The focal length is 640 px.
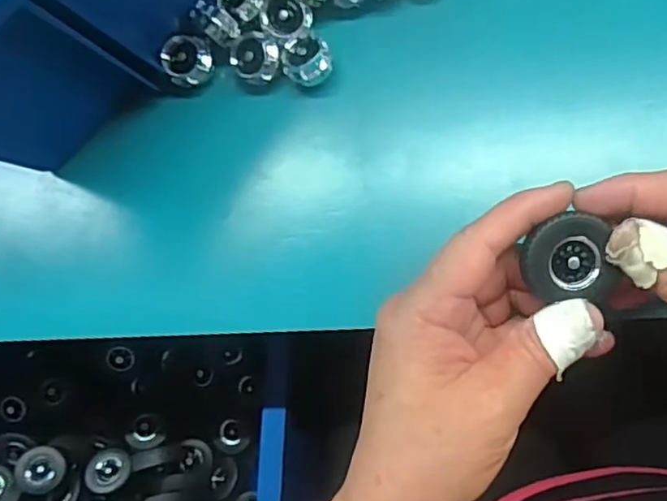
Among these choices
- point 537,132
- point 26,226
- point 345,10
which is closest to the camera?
point 537,132

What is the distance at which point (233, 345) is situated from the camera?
0.548 metres

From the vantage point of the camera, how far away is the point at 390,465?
0.736ft

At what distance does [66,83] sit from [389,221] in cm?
15.8

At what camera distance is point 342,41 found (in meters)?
0.338

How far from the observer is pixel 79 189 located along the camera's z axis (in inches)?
14.89

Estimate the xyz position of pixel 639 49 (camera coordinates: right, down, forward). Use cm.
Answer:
(15.1, -10.0, 30.0)

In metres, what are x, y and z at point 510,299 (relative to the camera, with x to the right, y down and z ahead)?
(0.076, 0.021, 0.263)

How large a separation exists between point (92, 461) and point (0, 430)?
3.48 inches

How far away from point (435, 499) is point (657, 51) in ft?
0.775

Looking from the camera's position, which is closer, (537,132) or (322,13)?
(537,132)

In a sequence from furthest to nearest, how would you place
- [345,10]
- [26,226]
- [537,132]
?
[26,226] > [345,10] > [537,132]

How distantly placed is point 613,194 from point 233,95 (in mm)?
205

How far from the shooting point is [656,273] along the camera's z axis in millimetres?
212

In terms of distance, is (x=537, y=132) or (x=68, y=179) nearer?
(x=537, y=132)

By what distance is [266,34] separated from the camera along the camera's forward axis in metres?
0.341

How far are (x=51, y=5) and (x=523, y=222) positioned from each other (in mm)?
201

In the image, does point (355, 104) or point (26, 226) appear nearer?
point (355, 104)

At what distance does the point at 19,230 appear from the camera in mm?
373

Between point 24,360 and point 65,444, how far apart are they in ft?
0.264

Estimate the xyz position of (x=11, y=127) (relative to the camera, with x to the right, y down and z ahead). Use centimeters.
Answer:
(-14.3, -5.5, 33.5)

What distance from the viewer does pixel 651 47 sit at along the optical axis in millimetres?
298

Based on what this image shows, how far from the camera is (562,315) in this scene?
22.7 cm
